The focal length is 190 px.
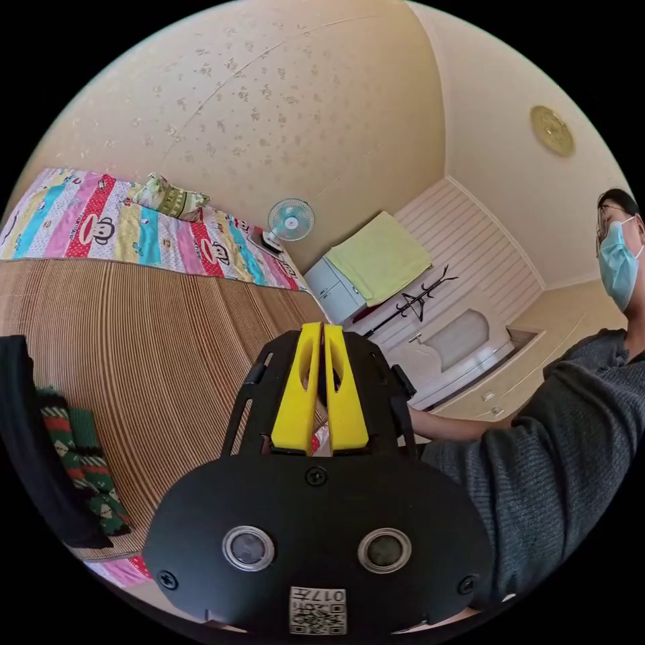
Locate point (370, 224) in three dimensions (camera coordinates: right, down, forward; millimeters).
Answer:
(623, -1487, 2424)

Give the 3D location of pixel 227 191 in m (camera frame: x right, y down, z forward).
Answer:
(-0.800, -1.097, 1.149)

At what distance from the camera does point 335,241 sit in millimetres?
2546

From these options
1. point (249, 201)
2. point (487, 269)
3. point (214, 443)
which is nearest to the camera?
point (214, 443)

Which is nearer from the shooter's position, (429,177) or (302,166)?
(302,166)

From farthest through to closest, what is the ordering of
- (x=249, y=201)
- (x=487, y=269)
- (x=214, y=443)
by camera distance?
1. (x=487, y=269)
2. (x=249, y=201)
3. (x=214, y=443)

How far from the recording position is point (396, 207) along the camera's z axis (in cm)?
244.5

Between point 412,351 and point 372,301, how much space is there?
3.309 ft

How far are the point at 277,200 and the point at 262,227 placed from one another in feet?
1.050

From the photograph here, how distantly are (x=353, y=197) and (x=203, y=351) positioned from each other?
7.375ft

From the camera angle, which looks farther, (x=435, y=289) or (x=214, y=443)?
(x=435, y=289)

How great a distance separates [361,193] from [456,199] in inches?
64.52

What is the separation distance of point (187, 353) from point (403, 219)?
121.20 inches

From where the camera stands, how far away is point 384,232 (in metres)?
2.366

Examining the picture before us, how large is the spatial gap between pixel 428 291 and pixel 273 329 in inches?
89.33

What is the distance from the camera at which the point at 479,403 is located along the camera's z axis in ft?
4.268

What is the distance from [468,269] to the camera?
2.149 metres

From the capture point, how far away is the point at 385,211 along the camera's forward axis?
7.953ft

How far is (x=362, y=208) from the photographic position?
2.179m

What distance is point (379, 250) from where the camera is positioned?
240.0 centimetres

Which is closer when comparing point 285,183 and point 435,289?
point 285,183

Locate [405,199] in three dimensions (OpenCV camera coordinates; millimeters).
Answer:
(1199, -1956, 2346)

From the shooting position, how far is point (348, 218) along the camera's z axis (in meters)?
2.224
